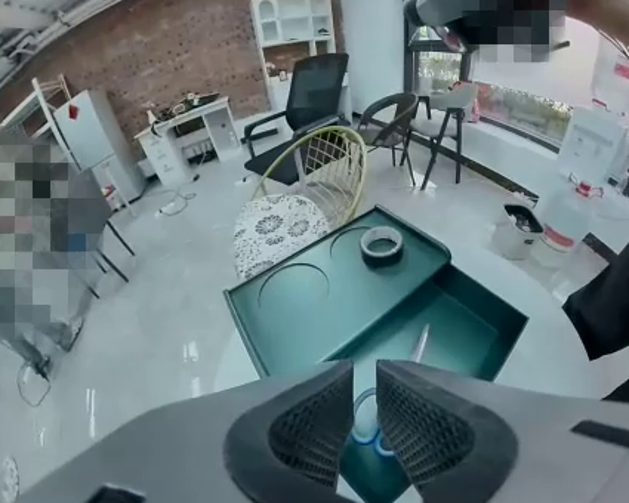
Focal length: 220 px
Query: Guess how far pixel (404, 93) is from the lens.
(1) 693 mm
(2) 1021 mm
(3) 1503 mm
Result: (3) 1503 mm
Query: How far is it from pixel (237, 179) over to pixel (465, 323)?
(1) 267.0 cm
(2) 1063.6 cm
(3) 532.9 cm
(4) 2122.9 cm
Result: (1) 267.0 cm
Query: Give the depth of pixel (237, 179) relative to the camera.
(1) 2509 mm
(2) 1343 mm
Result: (1) 2509 mm
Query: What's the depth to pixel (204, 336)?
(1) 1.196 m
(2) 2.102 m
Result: (1) 1.196 m
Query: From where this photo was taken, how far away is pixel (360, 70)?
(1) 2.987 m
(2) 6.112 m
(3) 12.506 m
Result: (1) 2.987 m
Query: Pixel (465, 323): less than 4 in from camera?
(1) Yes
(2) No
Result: (2) No
